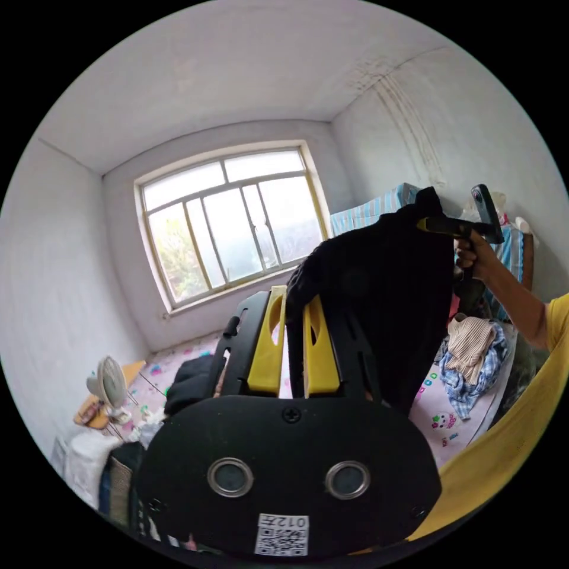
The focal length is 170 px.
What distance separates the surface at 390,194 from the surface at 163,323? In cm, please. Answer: 300.7
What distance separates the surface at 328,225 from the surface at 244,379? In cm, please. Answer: 269.6
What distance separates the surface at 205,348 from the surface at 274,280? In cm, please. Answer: 125.8
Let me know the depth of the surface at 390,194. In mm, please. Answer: 1193
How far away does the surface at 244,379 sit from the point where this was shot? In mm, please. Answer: 64
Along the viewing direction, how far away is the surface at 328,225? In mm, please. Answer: 2460
